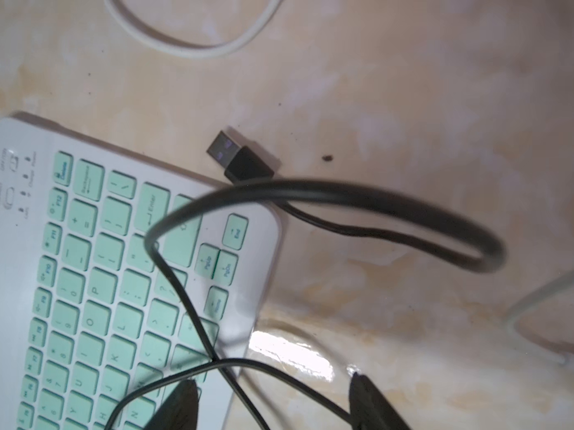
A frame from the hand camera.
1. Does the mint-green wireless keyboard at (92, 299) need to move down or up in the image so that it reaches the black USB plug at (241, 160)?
up
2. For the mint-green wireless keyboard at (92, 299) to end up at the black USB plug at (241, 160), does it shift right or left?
right
